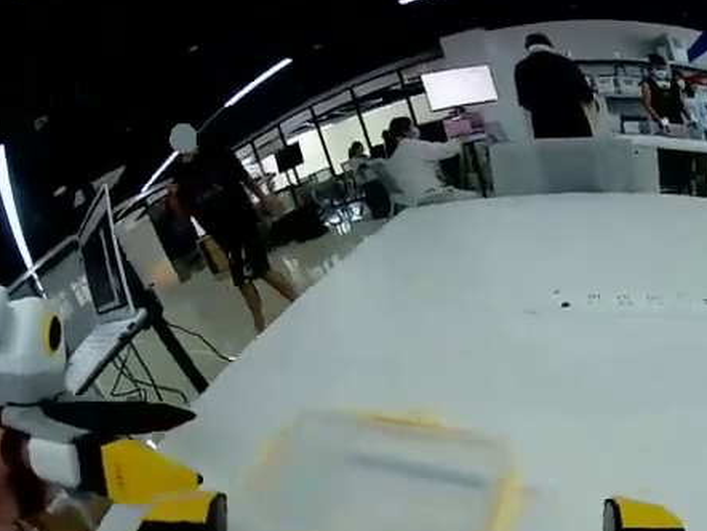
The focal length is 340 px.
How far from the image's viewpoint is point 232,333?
268.6 centimetres

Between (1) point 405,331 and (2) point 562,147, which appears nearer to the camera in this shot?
(1) point 405,331

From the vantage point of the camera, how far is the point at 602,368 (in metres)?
0.248

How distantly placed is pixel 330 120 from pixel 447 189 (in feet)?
12.443

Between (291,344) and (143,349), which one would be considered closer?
(291,344)

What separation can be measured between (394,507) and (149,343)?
12.773 ft

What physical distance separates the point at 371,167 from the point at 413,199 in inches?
16.29

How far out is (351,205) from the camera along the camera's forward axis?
5.114 meters

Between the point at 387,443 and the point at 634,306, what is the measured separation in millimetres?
337

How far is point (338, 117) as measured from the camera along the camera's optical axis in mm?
5275

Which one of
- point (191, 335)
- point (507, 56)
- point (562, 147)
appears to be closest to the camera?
point (562, 147)

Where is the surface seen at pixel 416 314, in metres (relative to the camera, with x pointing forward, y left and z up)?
(0.470, -0.090, -0.069)

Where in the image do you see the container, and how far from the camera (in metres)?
(384, 504), 0.214 metres

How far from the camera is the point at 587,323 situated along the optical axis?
31.3 centimetres

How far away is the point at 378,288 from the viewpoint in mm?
599

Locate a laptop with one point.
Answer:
(103, 274)

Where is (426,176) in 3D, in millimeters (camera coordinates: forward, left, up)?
(2249, -480, 629)

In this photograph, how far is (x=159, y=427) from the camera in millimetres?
203

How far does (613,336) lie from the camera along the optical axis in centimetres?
27.7
